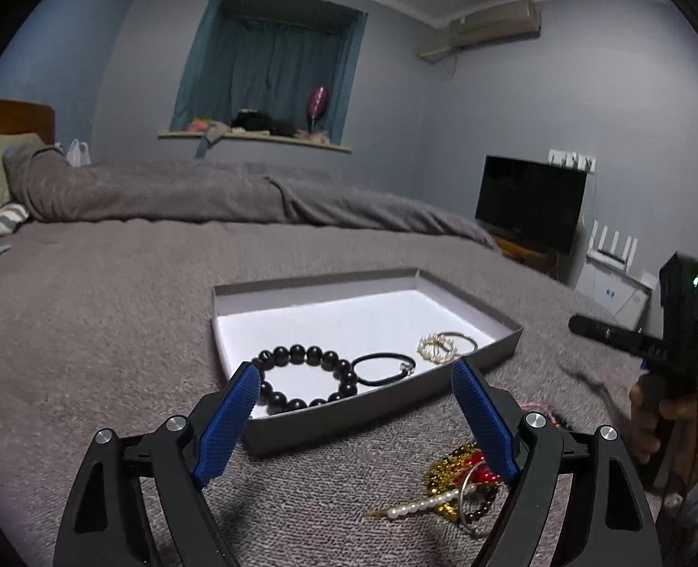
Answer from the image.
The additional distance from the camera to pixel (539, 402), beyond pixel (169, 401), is 4.2cm.
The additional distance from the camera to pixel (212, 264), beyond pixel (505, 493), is 30.0cm.
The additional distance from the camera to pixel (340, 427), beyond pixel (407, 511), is 5.1cm.
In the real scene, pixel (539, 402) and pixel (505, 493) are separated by 11.6cm, point to point.
